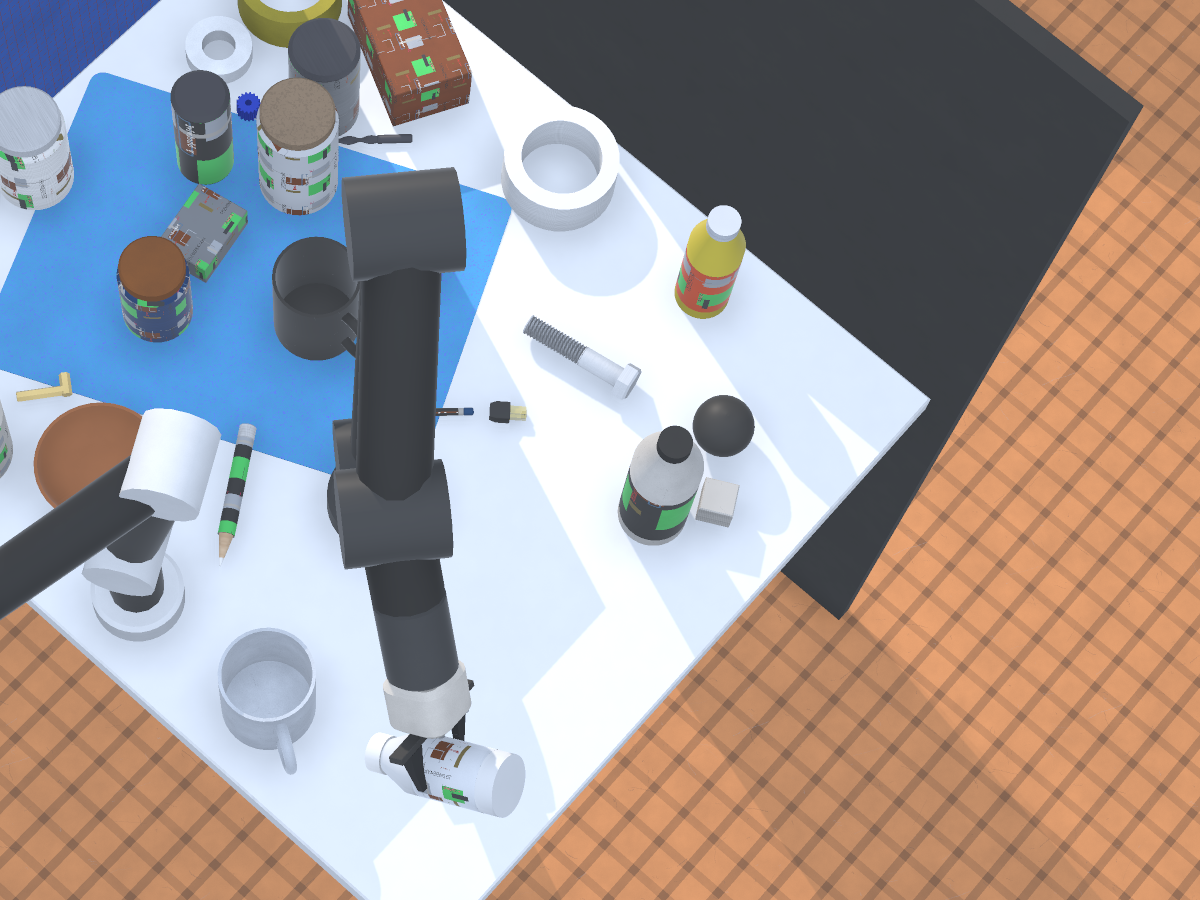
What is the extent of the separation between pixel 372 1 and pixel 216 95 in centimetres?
21.1

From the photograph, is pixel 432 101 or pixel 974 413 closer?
pixel 432 101

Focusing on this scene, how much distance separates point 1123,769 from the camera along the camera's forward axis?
137.58 inches

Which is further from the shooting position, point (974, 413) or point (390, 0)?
point (974, 413)

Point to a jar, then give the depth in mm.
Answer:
[154,289], 2470 mm

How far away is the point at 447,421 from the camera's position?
2.566 m

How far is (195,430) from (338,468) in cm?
29.2

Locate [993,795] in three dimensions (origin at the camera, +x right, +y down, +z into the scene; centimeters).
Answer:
(48.7, 42.7, 346.7)

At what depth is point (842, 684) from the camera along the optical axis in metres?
3.499

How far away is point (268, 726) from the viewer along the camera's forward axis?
7.775 feet

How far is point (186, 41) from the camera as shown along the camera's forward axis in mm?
2657

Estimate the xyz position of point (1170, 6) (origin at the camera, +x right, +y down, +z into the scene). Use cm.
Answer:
(79.2, -61.6, 389.2)

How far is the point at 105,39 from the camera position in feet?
10.372

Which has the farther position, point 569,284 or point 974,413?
point 974,413

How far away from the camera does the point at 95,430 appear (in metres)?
2.522

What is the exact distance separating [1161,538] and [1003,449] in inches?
9.12

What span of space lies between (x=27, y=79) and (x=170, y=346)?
2.083 feet

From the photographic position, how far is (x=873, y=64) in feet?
8.120
